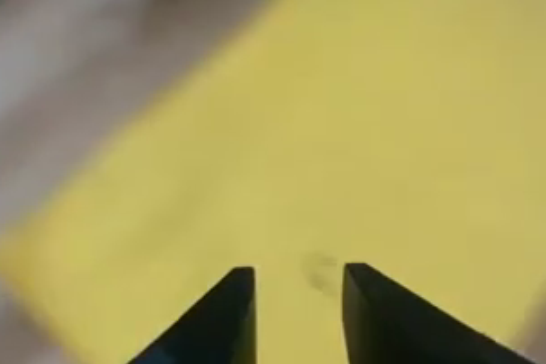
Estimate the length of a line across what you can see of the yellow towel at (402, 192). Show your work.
True size ≈ 20.1 cm
Endpoints: (227, 45), (543, 311)
Size in the image = √((543 - 227)² + (311 - 45)²) = 413 px
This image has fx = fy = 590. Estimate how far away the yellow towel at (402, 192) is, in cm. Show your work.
Distance from the camera = focal length × true size / size in the image = 590 × 20.1 / 413 = 28.7 cm
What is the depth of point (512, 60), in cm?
28.5
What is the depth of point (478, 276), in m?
0.23
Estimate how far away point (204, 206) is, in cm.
27.2
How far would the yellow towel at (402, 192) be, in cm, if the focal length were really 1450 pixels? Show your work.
Distance from the camera = focal length × true size / size in the image = 1450 × 20.1 / 413 = 70.6 cm
